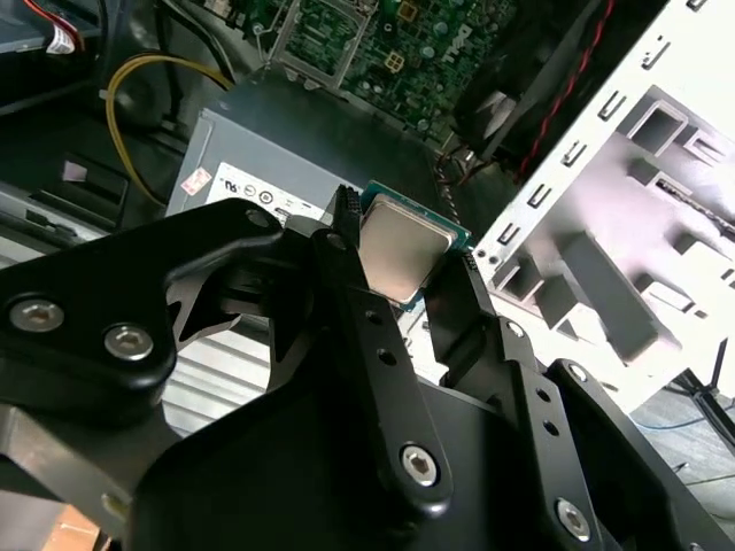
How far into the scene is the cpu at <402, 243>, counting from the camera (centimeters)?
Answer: 14.7cm
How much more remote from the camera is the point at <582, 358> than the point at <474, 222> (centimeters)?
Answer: 22.5cm
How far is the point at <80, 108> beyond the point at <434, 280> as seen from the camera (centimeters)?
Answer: 18.4cm
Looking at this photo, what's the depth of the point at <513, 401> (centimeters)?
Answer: 9.1cm
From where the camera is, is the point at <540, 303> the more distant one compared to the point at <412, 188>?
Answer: yes
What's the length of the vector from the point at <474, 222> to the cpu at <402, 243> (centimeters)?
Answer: 12.2cm
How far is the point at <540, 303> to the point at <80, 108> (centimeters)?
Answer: 41.8cm
